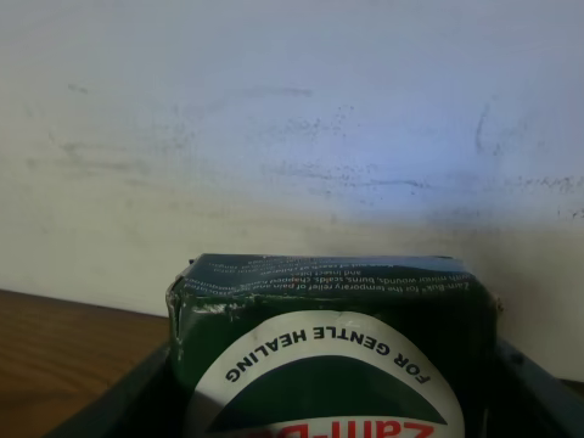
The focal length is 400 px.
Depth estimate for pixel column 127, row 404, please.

About 6.4 cm.

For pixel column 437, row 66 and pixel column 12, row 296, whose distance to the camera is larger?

That would be pixel column 12, row 296.

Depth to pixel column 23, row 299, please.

Somewhere near 36.7 cm.

